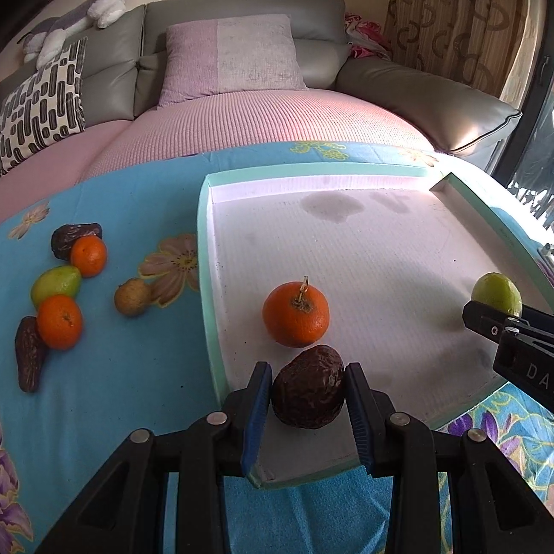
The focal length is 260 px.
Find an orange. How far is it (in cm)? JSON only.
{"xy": [294, 310], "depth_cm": 13.0}
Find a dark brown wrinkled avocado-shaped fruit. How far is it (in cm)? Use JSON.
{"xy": [308, 395], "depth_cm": 10.5}
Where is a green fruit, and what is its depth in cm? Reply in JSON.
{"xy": [493, 289], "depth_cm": 14.5}
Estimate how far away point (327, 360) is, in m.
0.117
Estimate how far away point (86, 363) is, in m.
0.126
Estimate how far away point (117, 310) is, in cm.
15.3
